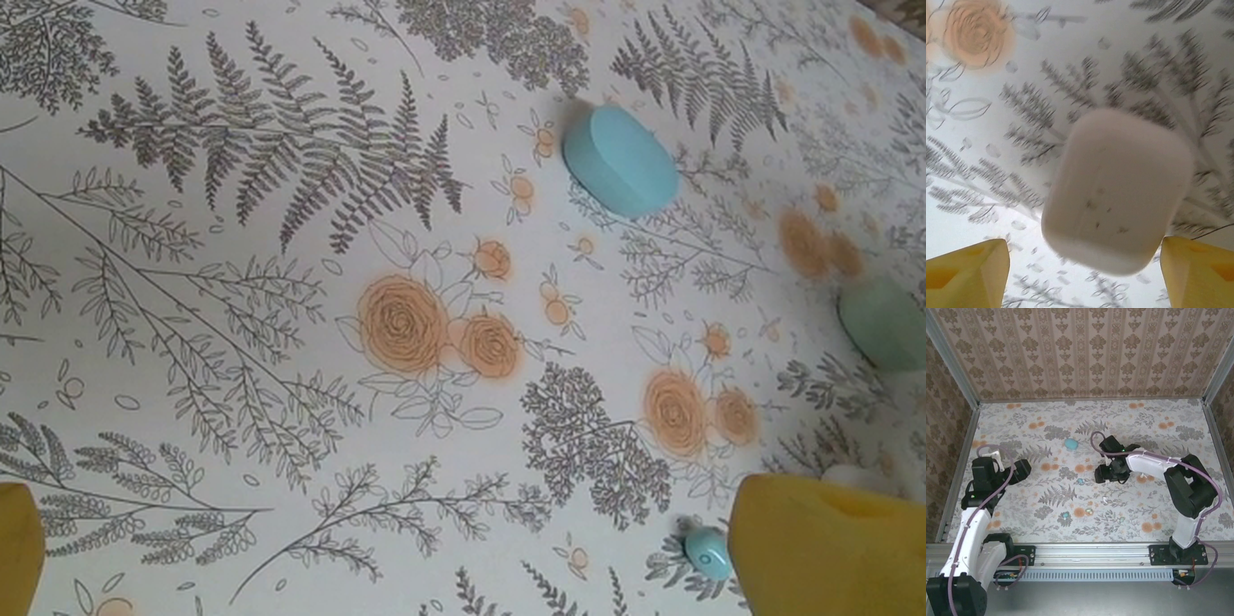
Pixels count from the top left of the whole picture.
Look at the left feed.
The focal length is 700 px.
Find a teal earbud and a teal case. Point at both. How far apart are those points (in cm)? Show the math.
Teal earbud: pixel (708, 550), depth ≈ 29.2 cm
Teal case: pixel (618, 158), depth ≈ 33.3 cm
Offset across the image ≈ 17.3 cm
Depth offset = 33.3 - 29.2 = 4.1 cm
Straight-line distance = √(offset across the image² + depth offset²) = √(17.3² + 4.1²) = 17.8 cm
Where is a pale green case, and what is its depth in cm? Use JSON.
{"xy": [887, 325], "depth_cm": 39.5}
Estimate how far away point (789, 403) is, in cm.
36.6
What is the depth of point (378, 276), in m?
0.279
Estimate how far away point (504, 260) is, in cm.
31.1
